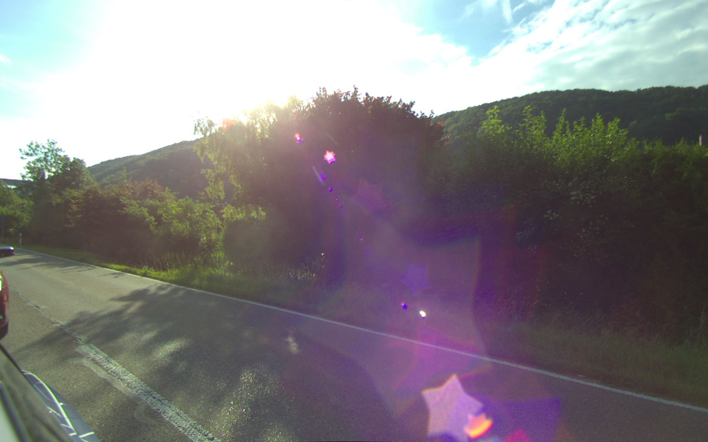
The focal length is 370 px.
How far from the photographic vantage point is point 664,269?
6986mm

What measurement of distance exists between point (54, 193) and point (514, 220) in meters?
59.1

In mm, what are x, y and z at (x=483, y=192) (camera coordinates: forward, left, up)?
(8493, -3119, 625)

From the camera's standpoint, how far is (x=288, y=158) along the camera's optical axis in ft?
40.6

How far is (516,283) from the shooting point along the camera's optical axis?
8.77m

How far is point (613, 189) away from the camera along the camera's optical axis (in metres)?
6.88

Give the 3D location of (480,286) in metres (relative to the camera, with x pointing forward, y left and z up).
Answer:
(9.37, -3.36, -1.65)

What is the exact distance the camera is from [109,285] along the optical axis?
9506mm

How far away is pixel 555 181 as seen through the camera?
292 inches

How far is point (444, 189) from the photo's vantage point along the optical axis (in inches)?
396

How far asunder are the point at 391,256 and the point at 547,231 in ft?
14.2

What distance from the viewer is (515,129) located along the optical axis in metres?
8.40

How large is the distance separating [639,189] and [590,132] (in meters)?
1.45

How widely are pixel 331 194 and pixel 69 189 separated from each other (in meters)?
51.7

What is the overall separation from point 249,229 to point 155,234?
6.55 m

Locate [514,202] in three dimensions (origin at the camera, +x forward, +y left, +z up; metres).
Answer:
(8.04, -3.63, 0.38)

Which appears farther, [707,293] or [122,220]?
[122,220]

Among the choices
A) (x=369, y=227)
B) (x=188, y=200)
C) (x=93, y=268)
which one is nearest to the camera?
(x=369, y=227)

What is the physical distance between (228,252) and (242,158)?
4209mm

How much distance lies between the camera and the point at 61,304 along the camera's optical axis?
708cm

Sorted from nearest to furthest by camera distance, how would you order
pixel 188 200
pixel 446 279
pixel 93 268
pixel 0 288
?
pixel 0 288
pixel 446 279
pixel 93 268
pixel 188 200

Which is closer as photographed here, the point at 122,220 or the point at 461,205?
the point at 461,205

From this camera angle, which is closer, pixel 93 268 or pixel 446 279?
pixel 446 279
